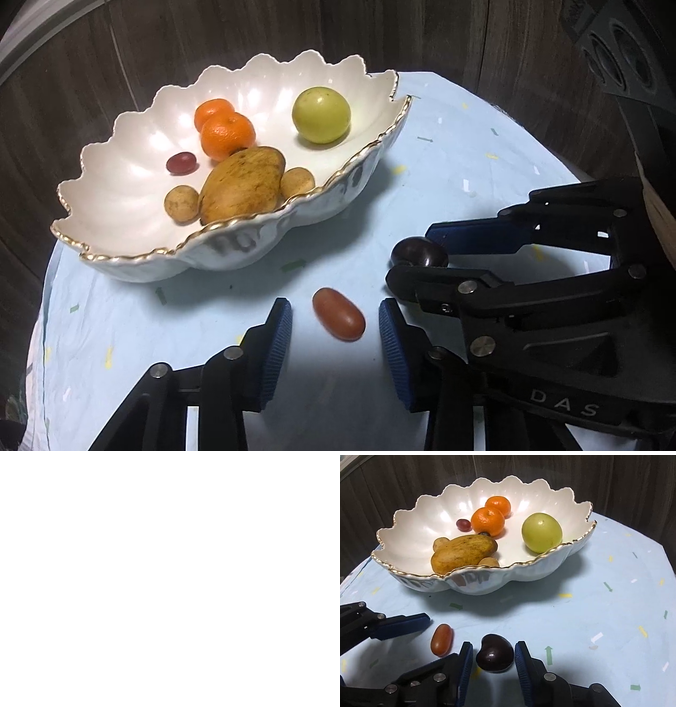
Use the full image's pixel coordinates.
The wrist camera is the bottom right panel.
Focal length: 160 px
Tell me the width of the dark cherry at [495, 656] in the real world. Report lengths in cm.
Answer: 2.6 centimetres
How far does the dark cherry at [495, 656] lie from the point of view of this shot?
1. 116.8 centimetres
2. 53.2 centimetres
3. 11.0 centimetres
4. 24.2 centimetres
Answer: 3. 11.0 centimetres
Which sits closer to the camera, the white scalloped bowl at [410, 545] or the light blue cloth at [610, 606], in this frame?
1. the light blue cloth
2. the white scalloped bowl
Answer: 1. the light blue cloth
